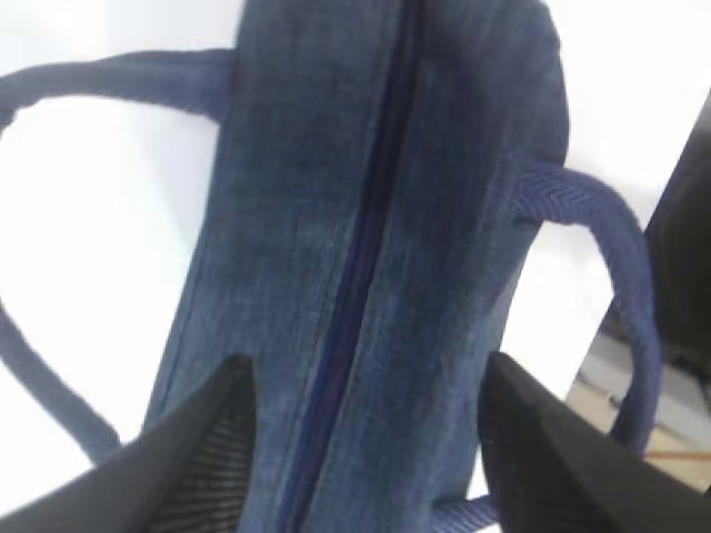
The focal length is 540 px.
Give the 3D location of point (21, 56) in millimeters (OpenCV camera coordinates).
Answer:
(-201, -116, 331)

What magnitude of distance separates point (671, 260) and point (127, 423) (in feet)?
1.764

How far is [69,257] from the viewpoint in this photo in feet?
1.182

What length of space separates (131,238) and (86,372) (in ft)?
0.328

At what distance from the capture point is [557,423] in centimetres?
8.8

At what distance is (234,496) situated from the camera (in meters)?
0.103

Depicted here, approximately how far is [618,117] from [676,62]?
4.1cm

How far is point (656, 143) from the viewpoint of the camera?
0.316 meters

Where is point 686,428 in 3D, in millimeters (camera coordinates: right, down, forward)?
(430, 234, 720)

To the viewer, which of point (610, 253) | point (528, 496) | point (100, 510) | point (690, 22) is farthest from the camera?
point (690, 22)

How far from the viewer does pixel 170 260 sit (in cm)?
35.3

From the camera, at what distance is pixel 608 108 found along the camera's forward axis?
0.315 meters

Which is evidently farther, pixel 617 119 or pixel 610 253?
pixel 617 119

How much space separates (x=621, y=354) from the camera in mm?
805

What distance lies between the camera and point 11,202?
359 mm

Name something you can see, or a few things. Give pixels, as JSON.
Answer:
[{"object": "zipper", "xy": [356, 279]}]

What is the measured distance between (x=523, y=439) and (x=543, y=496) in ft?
0.033

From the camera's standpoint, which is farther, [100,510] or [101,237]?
[101,237]
